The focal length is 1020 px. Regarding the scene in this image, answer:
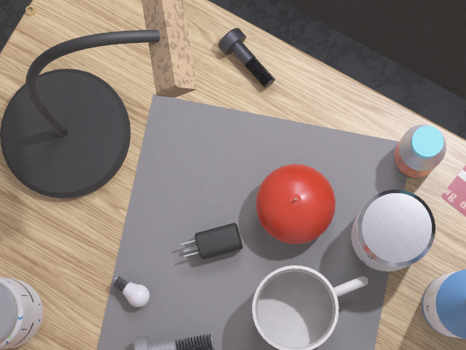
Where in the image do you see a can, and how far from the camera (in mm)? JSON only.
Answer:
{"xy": [393, 230], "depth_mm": 970}

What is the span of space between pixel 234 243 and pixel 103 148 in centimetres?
17.6

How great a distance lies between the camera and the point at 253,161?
43.22 inches

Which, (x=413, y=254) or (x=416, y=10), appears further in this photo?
(x=416, y=10)

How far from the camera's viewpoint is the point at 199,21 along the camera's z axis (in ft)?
3.685

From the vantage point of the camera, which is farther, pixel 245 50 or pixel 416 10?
pixel 416 10

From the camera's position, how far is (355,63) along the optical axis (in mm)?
2052

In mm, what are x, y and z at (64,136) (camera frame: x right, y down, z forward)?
(-181, -41, 1096)

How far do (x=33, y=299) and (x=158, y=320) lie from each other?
0.132 m

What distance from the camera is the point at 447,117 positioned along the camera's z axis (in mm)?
2027

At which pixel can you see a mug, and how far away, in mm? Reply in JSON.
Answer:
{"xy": [298, 307], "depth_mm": 1070}

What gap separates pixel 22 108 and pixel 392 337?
46.2 centimetres

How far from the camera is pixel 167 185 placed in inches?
43.29

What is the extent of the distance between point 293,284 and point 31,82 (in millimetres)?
370

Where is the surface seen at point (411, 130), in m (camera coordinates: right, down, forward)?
(0.176, -0.044, 1.010)

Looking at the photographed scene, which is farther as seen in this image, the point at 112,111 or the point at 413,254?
the point at 112,111

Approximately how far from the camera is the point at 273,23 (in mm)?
2073

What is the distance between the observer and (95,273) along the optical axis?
109.2 centimetres

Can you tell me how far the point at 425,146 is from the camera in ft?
3.211
